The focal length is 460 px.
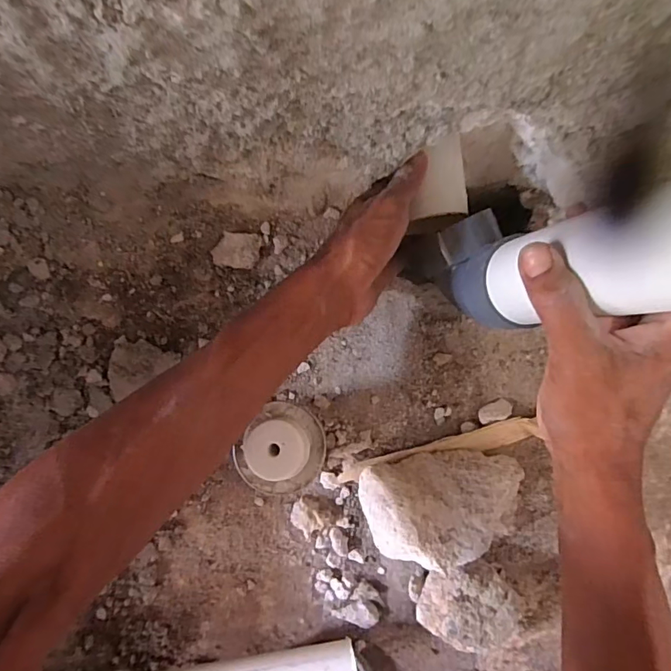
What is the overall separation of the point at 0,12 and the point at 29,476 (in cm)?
19.6

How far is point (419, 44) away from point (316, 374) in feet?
0.866

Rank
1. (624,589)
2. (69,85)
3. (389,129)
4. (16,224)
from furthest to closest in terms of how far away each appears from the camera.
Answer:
(16,224) > (389,129) > (624,589) > (69,85)

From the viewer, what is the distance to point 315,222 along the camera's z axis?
37.9cm

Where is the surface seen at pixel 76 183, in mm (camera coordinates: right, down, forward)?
(-197, -115, 346)

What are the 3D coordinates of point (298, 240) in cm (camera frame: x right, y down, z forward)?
(-3.1, -7.8, 38.2)

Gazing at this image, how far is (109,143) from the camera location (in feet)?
0.951

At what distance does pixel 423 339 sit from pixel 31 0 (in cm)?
33.1

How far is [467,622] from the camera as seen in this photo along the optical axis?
14.76 inches

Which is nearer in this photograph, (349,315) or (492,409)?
(349,315)

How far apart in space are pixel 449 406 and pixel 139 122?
0.327 m

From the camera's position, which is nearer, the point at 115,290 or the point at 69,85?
the point at 69,85

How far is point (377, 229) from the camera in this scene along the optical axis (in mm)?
307

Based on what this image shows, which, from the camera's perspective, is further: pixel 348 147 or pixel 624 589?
pixel 348 147

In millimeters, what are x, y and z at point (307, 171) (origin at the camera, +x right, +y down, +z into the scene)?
(-21, -123, 348)

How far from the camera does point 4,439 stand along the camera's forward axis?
0.368m

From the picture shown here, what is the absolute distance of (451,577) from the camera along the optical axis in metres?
0.384

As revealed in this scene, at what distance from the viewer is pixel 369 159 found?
0.340 m

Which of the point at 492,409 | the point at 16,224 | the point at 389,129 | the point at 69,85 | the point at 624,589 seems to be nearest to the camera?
the point at 69,85

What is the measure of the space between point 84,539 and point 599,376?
26.6 centimetres

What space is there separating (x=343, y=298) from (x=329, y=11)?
6.32 inches

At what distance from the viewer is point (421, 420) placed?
420 millimetres

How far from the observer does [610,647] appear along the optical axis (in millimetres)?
257
